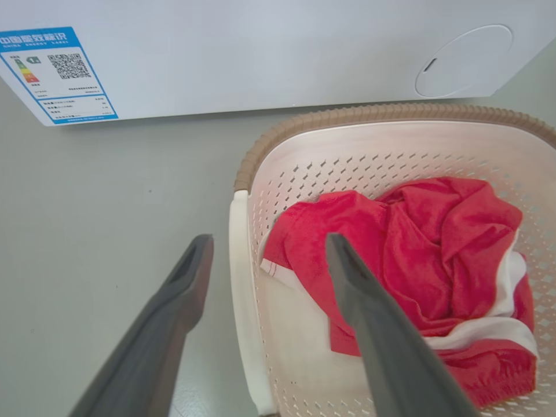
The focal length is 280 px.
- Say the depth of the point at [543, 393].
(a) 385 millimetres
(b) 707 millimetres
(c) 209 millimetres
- c
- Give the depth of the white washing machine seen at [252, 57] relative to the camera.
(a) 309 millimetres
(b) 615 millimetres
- a
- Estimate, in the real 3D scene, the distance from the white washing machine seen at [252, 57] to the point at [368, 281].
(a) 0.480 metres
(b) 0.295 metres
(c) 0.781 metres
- b
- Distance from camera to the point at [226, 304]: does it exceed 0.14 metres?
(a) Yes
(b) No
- a
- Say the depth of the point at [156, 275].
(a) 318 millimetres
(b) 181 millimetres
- a
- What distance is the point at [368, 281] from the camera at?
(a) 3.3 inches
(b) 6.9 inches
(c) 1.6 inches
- a
